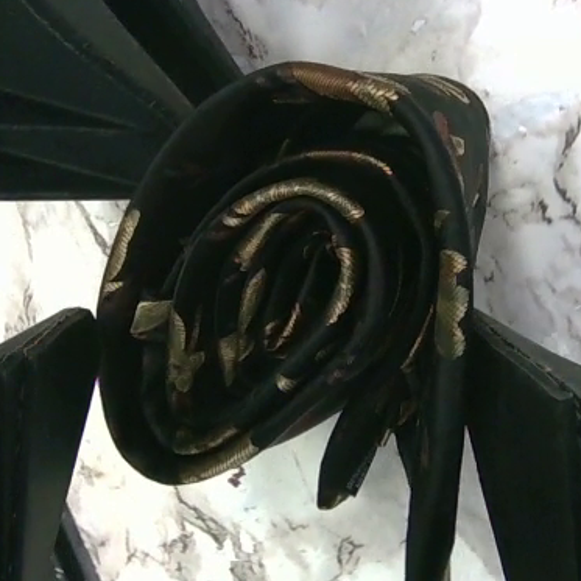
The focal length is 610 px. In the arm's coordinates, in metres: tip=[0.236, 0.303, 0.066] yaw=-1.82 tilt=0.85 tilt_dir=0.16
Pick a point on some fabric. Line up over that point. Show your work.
Fabric: at (287, 281)
Going straight down, the gripper lands at: (270, 322)
Error right in the image: about 0.006 m
Error up in the image: about 0.011 m
Image right, in the arm's axes = (cos(yaw), sin(yaw)) = (cos(-1.82), sin(-1.82)) = (-0.247, -0.969)
Image up, in the arm's axes = (-sin(yaw), cos(yaw)) = (0.969, -0.247)
Move = error right * image right + error up * image up = 0.006 * (-0.247, -0.969) + 0.011 * (0.969, -0.247) = (0.009, -0.009) m
New position = tip + move = (0.236, 0.303) + (0.009, -0.009) = (0.245, 0.294) m
Length of the move = sqrt(0.009^2 + (-0.009)^2) = 0.013 m
Lined up to begin with (within 0.02 m)? 0.013 < 0.02, so yes
